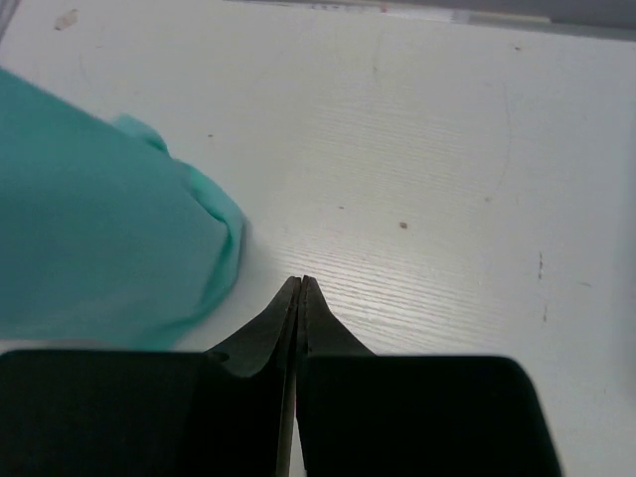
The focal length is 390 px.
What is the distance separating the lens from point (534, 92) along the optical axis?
346 mm

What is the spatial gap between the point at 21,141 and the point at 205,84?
0.900ft

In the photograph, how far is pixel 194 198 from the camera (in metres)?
0.27

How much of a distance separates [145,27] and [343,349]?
19.35 inches

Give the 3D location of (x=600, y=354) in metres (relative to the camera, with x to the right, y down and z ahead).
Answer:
(0.206, 0.080, 0.281)

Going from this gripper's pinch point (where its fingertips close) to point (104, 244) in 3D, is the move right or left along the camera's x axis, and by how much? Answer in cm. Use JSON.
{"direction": "left", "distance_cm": 9.9}

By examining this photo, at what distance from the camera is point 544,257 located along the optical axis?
305 millimetres

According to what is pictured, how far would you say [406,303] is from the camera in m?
0.31

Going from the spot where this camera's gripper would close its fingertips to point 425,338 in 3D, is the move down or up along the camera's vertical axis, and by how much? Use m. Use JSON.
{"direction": "down", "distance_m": 0.056}

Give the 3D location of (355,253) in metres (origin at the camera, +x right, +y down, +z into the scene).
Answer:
(0.031, 0.008, 0.329)

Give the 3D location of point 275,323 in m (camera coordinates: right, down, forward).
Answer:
(-0.011, 0.020, 0.097)

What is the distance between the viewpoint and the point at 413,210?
332mm

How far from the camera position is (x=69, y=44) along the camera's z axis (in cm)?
44.8

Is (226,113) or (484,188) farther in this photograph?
(226,113)

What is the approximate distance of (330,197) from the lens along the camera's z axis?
346 millimetres

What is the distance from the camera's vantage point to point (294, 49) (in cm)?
39.9

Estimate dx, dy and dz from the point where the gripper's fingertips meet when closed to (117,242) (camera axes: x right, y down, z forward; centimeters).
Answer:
(-9.6, -1.7, 4.9)

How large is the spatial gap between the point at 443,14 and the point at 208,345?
0.40 m

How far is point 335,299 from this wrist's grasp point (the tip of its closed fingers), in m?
0.17

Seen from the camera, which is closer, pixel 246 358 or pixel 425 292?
pixel 246 358

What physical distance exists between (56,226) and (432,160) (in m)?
0.28

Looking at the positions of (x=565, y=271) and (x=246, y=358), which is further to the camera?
(x=565, y=271)

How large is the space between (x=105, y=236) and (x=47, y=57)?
0.40 meters

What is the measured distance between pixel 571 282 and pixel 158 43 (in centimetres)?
47.0

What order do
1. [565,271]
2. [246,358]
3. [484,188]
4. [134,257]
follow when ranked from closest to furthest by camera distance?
1. [246,358]
2. [134,257]
3. [565,271]
4. [484,188]

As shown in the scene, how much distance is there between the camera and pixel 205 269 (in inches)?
11.10

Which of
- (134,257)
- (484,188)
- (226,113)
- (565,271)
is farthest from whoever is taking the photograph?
(226,113)
